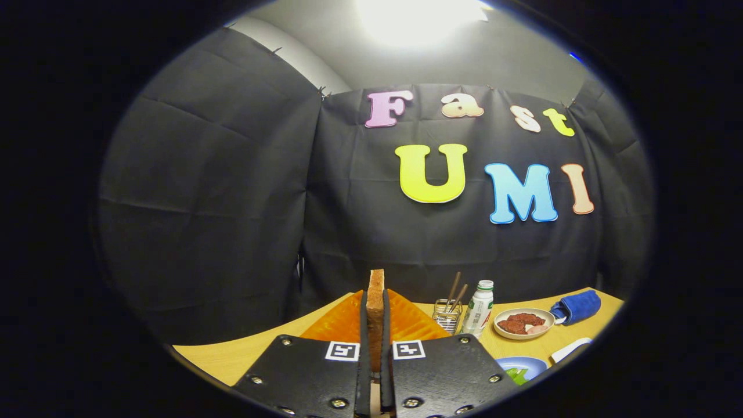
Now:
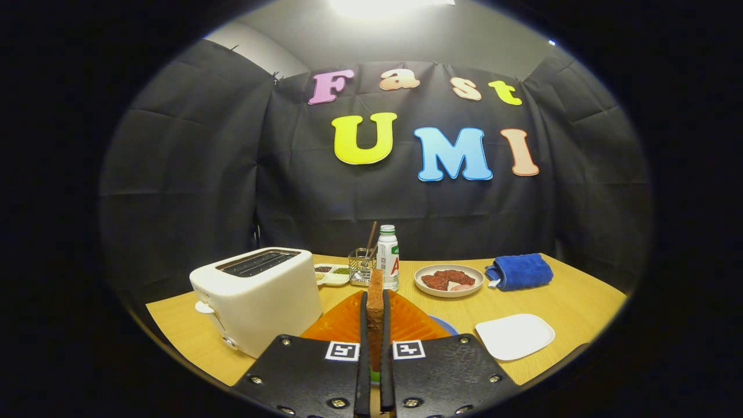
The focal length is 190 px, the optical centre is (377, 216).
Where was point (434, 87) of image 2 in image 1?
[497, 117]
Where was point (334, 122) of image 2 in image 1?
[398, 151]
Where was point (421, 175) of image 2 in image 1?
[493, 217]
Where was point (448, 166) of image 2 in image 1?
[519, 208]
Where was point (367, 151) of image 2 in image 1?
[438, 188]
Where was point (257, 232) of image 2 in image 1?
[300, 266]
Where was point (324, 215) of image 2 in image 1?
[388, 257]
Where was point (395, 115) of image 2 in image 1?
[465, 148]
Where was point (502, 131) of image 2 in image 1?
[563, 167]
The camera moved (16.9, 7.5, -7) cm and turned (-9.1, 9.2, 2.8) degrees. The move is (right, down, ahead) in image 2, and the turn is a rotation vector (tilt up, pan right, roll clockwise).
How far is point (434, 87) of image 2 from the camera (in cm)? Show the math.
Match in image 1: (497, 117)
Lens distortion: too large to triangulate
Depth ≈ 77.9 cm
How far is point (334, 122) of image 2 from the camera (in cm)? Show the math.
Match in image 1: (398, 151)
Lens distortion: too large to triangulate
Depth ≈ 85.4 cm
